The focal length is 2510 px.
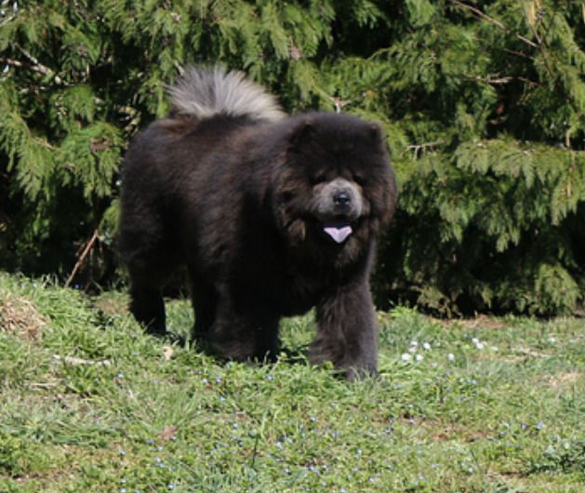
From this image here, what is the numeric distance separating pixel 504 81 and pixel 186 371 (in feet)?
30.4

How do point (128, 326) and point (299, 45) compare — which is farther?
point (299, 45)

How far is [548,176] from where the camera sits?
74.9 ft

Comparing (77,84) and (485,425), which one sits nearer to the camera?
(485,425)

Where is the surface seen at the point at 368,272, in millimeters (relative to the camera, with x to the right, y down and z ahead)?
(506, 170, 16671)

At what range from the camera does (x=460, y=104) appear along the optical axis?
2379 centimetres

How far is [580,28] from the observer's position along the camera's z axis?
24588 mm

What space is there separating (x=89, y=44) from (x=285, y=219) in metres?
7.57

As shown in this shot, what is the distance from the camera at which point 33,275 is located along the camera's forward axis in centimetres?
2202

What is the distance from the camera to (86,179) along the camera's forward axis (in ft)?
74.6

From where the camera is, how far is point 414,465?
41.6 ft

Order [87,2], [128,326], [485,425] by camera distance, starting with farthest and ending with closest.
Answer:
[87,2]
[128,326]
[485,425]

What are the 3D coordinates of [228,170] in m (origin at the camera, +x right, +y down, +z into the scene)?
(-0.43, -0.51, 16.98)

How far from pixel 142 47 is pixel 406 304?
3.70 m

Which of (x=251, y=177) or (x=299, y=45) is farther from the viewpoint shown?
(x=299, y=45)

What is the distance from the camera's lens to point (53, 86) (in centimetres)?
2375

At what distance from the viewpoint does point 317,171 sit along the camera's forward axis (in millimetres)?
15617

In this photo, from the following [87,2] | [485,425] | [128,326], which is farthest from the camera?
[87,2]

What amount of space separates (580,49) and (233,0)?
11.2ft

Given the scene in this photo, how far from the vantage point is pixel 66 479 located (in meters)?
11.6

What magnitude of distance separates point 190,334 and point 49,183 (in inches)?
156

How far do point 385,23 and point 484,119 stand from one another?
177cm

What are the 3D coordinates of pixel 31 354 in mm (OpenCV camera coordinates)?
(-1536, 637, 14776)
